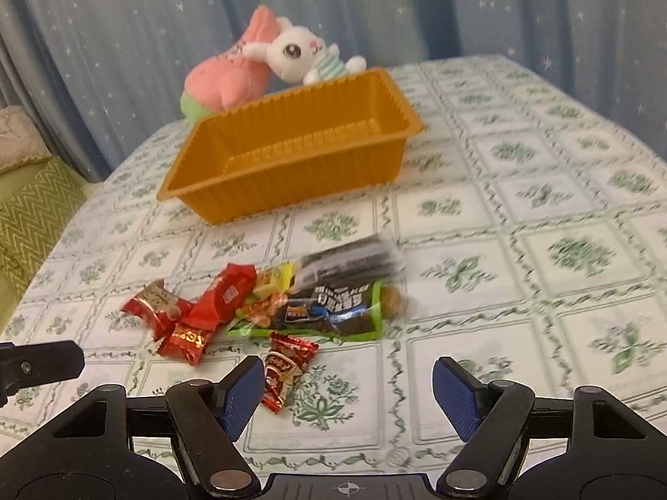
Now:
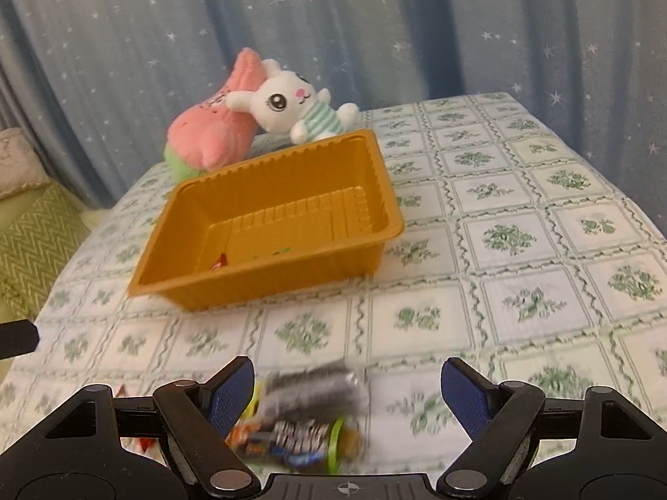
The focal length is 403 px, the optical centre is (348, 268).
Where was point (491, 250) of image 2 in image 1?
[500, 160]
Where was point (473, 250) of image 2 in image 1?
[483, 160]
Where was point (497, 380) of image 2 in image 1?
[520, 248]
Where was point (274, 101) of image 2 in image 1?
[289, 50]
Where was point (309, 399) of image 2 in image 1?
[347, 264]
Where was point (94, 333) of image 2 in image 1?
[112, 257]
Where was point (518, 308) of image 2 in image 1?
[530, 198]
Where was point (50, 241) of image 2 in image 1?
[51, 212]
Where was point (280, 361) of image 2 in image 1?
[312, 248]
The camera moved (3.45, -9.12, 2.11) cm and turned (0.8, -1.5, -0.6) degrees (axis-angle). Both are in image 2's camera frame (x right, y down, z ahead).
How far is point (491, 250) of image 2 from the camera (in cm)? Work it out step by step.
Match in image 1: (500, 160)
Lens distortion: too large to triangulate
Estimated depth ≈ 37.4 cm
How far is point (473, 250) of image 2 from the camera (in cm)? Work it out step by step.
Match in image 1: (483, 160)
Lens distortion: too large to triangulate
Estimated depth ≈ 38.0 cm
